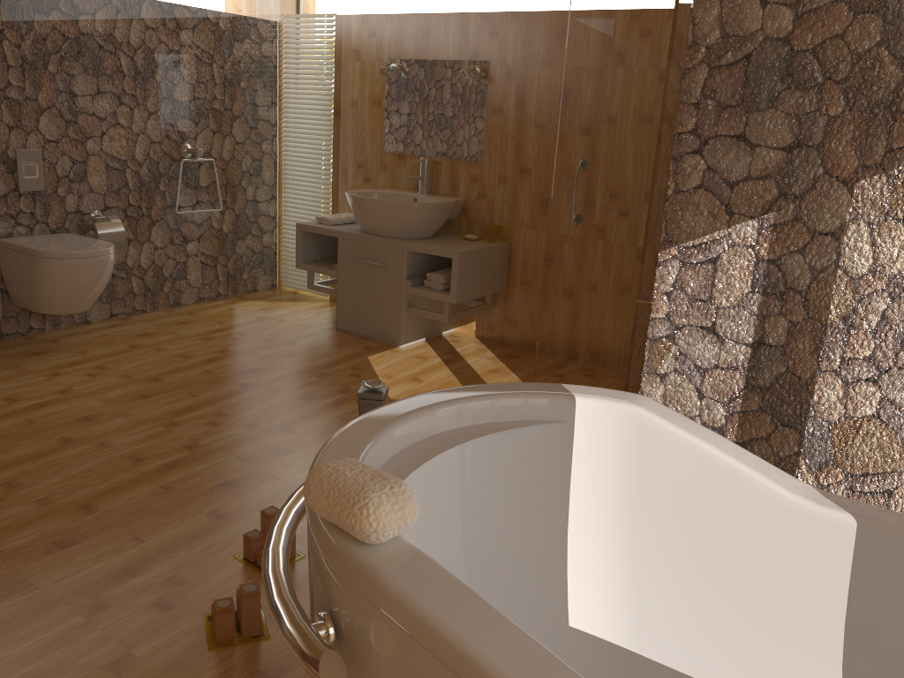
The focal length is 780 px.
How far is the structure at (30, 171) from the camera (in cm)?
382.6
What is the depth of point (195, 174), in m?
4.476
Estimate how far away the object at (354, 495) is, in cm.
104.0
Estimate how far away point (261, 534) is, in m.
2.116
